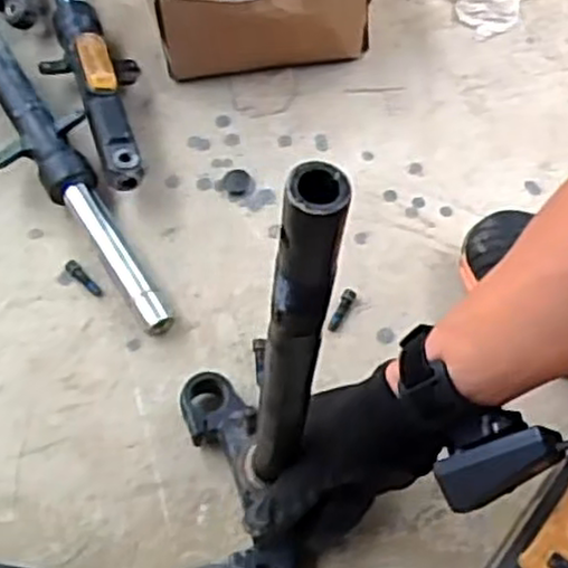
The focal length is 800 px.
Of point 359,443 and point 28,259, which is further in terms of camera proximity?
point 28,259

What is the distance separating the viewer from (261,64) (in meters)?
0.756

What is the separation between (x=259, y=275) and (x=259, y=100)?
0.604 feet

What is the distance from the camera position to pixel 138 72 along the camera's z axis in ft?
2.516

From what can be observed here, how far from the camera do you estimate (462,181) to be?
2.309ft

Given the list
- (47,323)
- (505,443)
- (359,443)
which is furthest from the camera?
(47,323)

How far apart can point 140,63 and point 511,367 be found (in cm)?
51.6

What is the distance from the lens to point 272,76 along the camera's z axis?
0.761 meters

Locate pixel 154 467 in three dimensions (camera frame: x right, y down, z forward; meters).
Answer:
(-0.095, 0.136, 0.603)

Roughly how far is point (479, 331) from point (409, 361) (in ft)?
0.186

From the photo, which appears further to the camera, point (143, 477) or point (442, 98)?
point (442, 98)

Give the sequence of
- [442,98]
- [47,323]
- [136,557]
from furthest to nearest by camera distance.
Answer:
[442,98] > [47,323] > [136,557]

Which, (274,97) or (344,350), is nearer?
(344,350)

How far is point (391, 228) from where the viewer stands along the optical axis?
27.13 inches

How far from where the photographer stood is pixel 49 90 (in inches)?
29.41

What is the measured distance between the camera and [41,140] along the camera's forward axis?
0.692 m

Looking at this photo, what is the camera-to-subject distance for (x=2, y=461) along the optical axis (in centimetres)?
61.0

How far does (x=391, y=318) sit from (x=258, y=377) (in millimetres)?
118

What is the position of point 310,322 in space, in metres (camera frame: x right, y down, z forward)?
(0.011, 0.016, 0.334)

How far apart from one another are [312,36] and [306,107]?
0.212 feet

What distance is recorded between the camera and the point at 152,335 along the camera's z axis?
0.648 meters

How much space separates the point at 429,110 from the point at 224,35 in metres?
0.200

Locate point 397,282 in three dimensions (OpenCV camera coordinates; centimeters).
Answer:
(9.5, -0.1, 66.2)
